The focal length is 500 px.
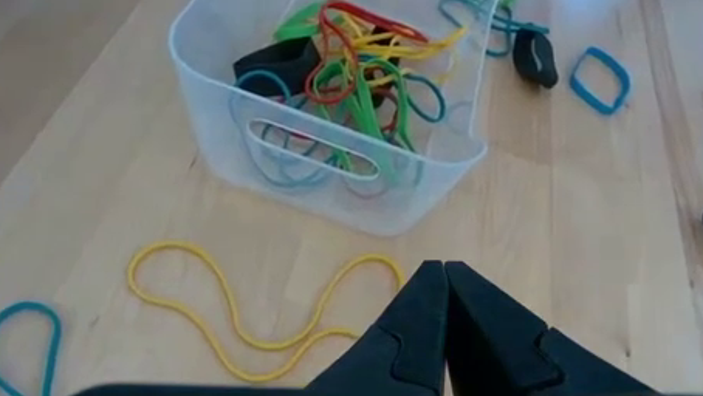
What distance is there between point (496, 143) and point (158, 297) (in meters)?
0.217

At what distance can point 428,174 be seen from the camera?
0.672 feet

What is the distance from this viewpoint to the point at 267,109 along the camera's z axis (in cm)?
19.8

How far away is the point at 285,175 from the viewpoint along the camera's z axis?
9.48 inches

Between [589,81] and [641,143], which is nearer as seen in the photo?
[641,143]

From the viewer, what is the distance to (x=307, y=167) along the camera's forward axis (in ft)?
0.751

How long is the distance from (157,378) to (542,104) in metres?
0.294

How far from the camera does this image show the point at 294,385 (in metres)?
0.221

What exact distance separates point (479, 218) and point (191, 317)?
6.39 inches

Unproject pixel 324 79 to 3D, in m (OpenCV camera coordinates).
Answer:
(-0.015, -0.068, 0.289)

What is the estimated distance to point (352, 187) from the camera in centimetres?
23.3

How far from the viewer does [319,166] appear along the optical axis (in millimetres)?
224

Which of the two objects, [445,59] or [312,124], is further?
[445,59]

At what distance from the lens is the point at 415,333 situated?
0.071 m

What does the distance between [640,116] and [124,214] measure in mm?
356

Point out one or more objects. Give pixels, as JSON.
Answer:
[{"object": "yellow band", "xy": [234, 327]}]

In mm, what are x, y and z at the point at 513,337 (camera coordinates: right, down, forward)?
(23, 20, 69)

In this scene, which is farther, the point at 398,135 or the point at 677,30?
the point at 677,30
